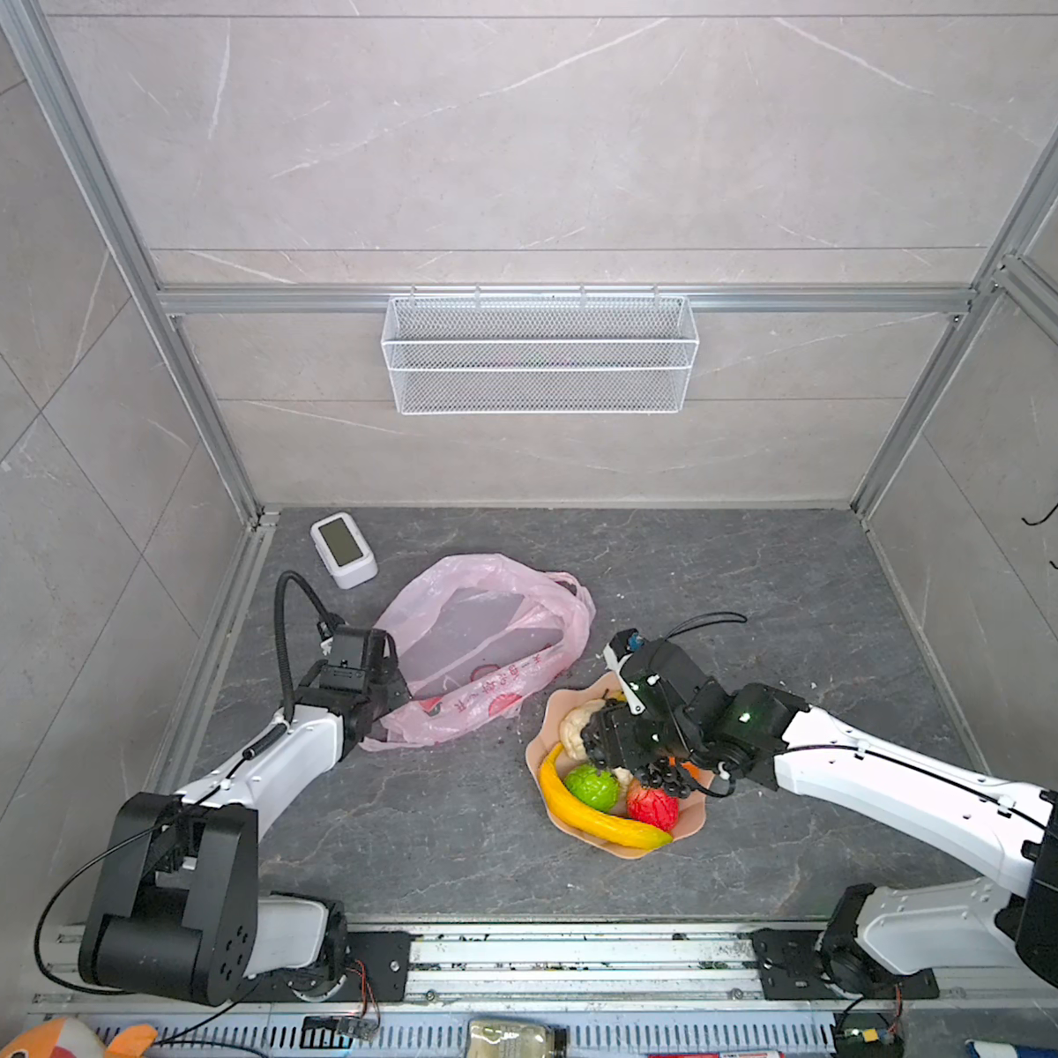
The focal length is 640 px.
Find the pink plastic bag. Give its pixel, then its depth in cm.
(475, 636), 104.5 cm
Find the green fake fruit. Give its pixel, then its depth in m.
(599, 789), 0.807 m
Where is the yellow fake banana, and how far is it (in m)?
(593, 819), 0.780 m
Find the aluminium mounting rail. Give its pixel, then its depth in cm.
(975, 964), 53.8 cm
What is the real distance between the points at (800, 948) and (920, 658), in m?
0.545
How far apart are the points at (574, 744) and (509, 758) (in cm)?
11.4
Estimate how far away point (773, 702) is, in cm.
57.7
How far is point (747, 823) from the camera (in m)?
0.860
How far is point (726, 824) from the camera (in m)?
0.859
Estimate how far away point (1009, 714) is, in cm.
92.7
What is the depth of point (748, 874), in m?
0.821
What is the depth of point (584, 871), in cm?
82.2
